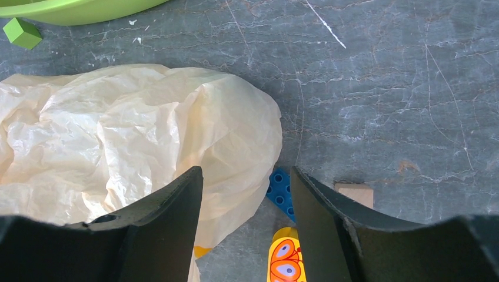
Question: If the robot picked up the plastic bag at pixel (109,128) and carried it to the green tub at pixel (56,12), would that object end up farther from the camera or closer to it than where it started?
Answer: farther

Question: In image coordinates, must the plastic bag at pixel (109,128) move up or down to reach the green tub at pixel (56,12)?
Answer: up

Question: Looking at this image, is the plastic bag at pixel (109,128) to the left of the gripper? Return a boolean.
Answer: true

Question: To open up space between the gripper and the green tub at pixel (56,12), which way should the gripper move sideways?
Answer: right

